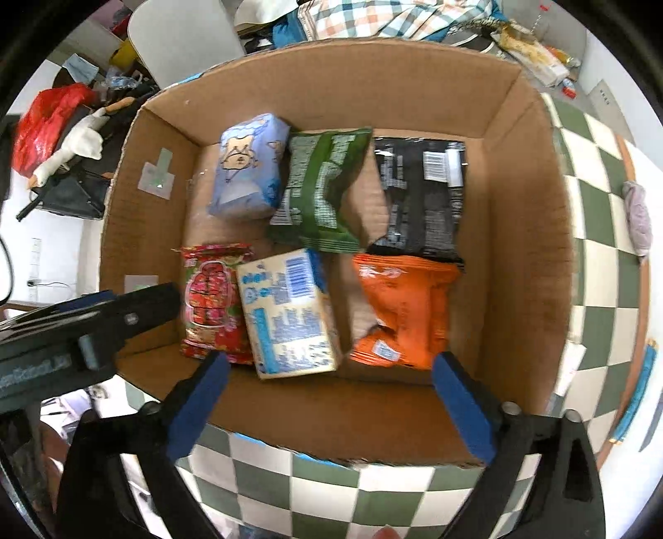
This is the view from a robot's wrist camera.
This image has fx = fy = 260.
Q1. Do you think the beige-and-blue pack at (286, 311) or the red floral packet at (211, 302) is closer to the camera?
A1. Closer: the beige-and-blue pack

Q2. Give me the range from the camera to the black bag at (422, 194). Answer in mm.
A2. Approximately 189 millimetres.

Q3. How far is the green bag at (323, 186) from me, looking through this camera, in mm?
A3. Its depth is about 181 millimetres.

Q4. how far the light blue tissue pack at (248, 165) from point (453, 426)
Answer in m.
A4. They're about 0.257 metres apart.

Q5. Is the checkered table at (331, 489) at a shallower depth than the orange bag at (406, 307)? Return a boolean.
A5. False

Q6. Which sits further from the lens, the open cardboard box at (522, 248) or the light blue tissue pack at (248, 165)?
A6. The light blue tissue pack is further away.

